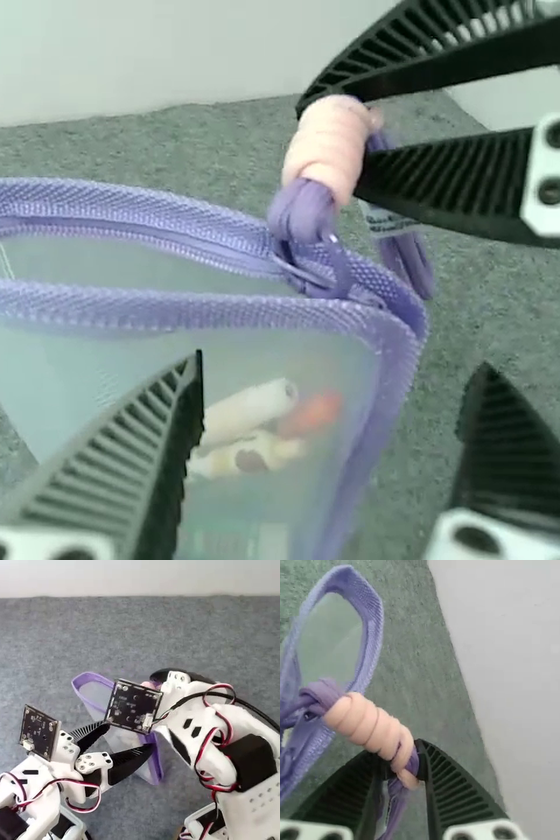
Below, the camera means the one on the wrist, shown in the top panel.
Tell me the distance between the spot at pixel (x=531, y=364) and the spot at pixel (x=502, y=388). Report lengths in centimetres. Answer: 37.1 centimeters
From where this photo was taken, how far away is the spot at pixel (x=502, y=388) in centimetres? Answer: 10.7 centimeters
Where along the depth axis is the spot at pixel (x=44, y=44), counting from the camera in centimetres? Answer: 44.8 centimeters
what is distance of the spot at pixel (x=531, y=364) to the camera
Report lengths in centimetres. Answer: 44.0 centimeters
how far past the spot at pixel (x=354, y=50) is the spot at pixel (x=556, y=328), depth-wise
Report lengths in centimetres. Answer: 34.4 centimeters
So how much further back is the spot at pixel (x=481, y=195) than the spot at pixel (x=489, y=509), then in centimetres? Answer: 3.2 centimeters
